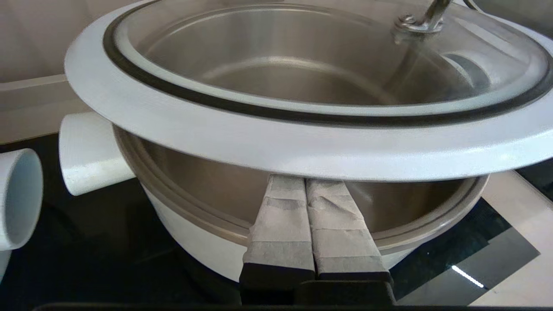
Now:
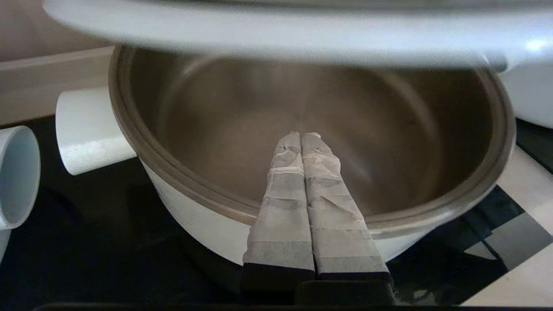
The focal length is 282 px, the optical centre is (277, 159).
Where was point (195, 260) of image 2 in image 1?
[192, 277]
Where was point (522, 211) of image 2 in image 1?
[508, 226]
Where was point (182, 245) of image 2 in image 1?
[179, 262]
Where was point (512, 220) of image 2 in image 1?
[500, 235]
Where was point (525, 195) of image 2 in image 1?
[511, 209]
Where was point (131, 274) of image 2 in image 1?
[128, 291]
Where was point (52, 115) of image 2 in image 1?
[54, 134]
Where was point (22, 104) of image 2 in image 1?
[24, 123]
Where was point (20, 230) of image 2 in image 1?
[21, 248]
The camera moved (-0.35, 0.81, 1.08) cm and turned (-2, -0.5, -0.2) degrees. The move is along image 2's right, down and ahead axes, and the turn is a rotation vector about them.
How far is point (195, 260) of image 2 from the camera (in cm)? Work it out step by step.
Match in image 1: (192, 277)
Lens distortion: small
With the camera's turn undone = (192, 277) rotated by (2, 0.5, 0.2) degrees = (195, 265)
Parallax in y = 265 - 260 = 5 px, too small to triangulate
Estimated depth ≈ 23.9 cm
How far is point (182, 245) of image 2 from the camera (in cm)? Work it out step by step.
Match in image 1: (179, 262)
Lens distortion: small
With the camera's turn undone = (179, 262) rotated by (2, 0.5, 0.2) degrees = (183, 250)
Parallax in y = 250 - 245 = 5 px, too small to triangulate
Estimated depth ≈ 24.5 cm
